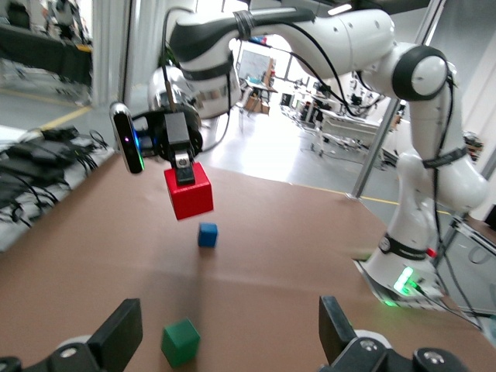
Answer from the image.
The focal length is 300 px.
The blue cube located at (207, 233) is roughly 0.055 m across.
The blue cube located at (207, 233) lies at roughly 0.860 m from the camera.
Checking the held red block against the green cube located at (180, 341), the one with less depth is the held red block.
